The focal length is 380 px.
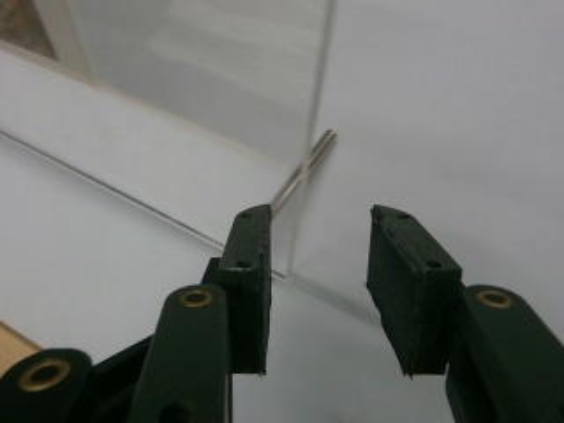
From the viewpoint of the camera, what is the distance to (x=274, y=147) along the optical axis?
17.6 centimetres

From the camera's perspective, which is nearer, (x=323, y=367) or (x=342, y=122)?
(x=323, y=367)

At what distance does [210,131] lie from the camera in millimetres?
184

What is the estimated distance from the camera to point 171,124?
0.615 feet

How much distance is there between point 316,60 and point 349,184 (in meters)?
0.07

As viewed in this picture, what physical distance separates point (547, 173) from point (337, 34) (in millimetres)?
123

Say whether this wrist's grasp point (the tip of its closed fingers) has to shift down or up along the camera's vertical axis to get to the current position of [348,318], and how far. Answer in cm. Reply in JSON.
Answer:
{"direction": "down", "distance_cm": 3.5}

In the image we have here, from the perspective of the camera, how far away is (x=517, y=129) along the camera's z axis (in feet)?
0.55

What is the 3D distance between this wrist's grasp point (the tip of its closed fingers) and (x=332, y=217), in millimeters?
50

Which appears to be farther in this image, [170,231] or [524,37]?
[524,37]

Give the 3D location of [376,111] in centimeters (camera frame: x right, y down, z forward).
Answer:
(4.4, -4.6, 17.7)

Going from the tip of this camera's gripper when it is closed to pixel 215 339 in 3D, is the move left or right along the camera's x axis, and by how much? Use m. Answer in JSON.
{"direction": "left", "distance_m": 0.021}

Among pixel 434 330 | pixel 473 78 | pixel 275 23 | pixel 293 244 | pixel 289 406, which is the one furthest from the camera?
pixel 275 23

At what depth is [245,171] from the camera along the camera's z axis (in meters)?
0.17

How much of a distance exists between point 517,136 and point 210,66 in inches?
5.98

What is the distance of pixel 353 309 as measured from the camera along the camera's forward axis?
0.488 feet

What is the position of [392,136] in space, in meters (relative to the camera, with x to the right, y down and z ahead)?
(0.049, -0.034, 0.170)

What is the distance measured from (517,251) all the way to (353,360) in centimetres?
7.4

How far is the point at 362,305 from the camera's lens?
149 millimetres

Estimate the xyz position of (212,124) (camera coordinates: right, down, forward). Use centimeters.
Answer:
(-3.3, -4.2, 18.5)

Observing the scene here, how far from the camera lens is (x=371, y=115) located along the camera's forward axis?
17.7 cm

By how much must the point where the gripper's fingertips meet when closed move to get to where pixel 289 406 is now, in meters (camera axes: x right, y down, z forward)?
(-0.008, 0.063, 0.024)

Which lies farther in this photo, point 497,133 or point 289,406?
point 497,133

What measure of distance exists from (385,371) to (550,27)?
20.0 cm

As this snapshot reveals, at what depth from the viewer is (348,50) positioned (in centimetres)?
19.8

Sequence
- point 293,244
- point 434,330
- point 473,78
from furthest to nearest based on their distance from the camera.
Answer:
point 473,78 → point 293,244 → point 434,330
